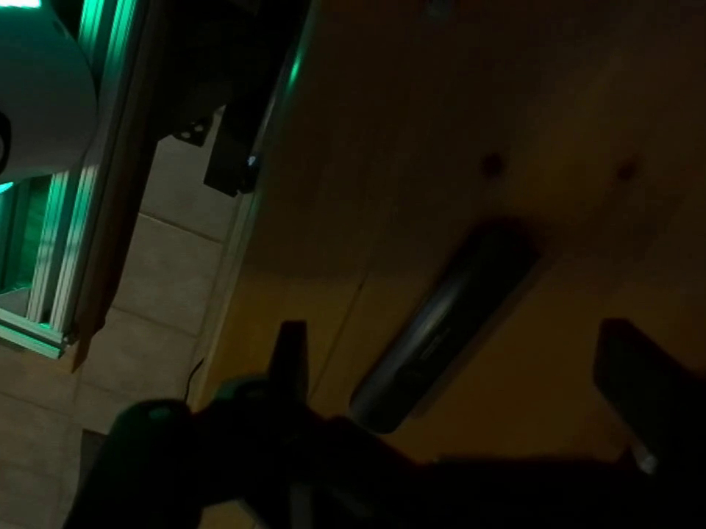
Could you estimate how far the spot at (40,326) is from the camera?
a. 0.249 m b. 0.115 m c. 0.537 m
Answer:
c
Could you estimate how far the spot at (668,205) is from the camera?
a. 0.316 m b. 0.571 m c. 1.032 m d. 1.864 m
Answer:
a
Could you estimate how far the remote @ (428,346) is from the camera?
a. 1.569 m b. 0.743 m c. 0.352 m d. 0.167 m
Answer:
c
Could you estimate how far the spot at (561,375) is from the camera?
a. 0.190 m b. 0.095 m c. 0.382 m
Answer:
c
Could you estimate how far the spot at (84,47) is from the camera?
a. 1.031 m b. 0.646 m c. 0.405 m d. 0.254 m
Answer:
c
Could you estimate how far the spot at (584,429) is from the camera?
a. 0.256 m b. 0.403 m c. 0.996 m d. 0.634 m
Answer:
b
